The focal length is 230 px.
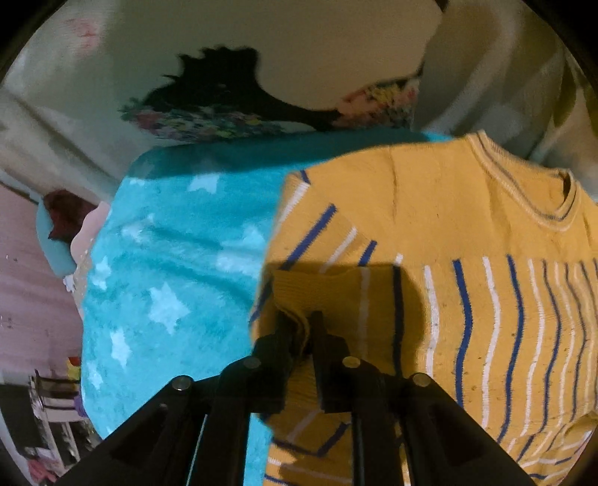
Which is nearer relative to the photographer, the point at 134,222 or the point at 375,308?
the point at 375,308

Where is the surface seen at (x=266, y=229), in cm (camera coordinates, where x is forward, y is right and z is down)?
(17.0, -2.2, -1.9)

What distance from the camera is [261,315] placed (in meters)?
0.13

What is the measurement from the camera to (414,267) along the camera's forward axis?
13.1cm

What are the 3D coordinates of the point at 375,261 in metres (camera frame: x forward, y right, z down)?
(0.137, 0.049, 0.004)

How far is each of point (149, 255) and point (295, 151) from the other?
0.18 meters

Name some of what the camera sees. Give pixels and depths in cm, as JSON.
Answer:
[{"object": "yellow striped sweater", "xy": [467, 299], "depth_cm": 11.4}, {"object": "blanket", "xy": [168, 280], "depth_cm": 18.7}]

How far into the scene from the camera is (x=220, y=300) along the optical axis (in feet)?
0.54

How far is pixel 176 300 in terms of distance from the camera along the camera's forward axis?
17.9 cm

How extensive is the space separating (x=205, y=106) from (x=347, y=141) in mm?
128

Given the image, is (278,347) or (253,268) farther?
(253,268)

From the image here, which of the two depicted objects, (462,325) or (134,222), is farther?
(134,222)

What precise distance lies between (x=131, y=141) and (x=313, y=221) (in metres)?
0.26

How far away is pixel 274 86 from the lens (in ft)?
0.44

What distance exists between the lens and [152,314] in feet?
0.60

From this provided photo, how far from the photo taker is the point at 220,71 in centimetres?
11.5

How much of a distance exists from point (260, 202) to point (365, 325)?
12.0 centimetres

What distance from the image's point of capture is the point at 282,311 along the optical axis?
0.12 m
